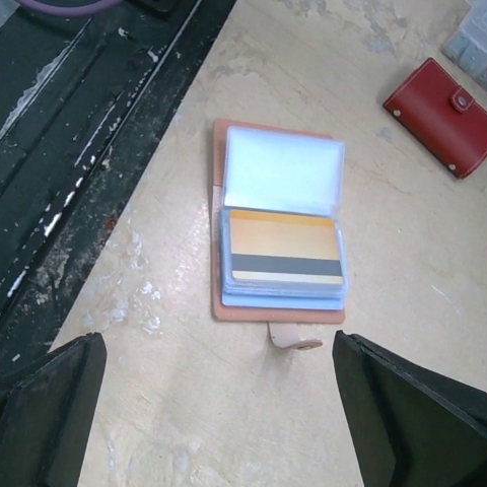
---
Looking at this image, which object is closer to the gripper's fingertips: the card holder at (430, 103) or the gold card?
The gold card.

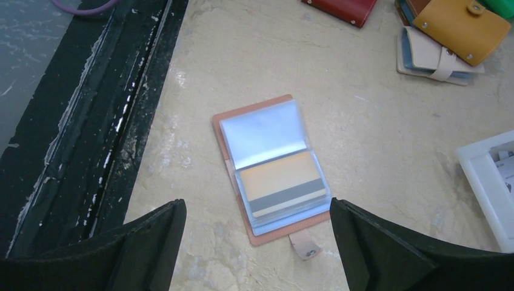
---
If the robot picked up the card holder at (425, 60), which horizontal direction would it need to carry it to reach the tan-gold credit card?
Left.

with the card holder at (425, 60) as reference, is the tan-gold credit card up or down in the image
Down.

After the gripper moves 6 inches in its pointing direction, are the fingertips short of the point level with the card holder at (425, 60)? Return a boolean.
True

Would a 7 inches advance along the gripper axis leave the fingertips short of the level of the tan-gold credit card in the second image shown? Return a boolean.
False

